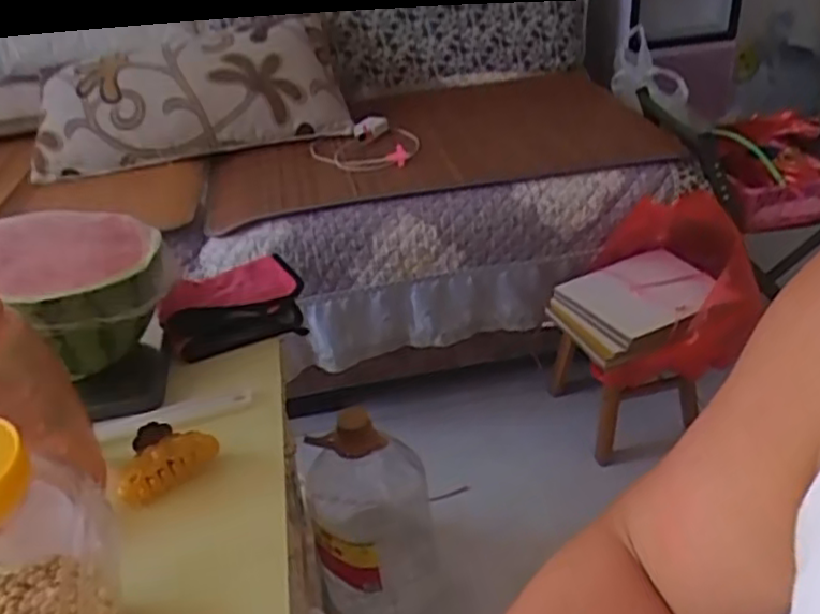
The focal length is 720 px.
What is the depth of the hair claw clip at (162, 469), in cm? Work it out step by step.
Endpoints: (118, 498), (217, 439)
Physical size ≈ 9.9 cm
Size in the image = √((217 − 118)² + (498 − 439)²) = 115 px
Depth = focal length × physical size ÷ size in the image = 720 × 9.9 ÷ 115 = 62.0 cm
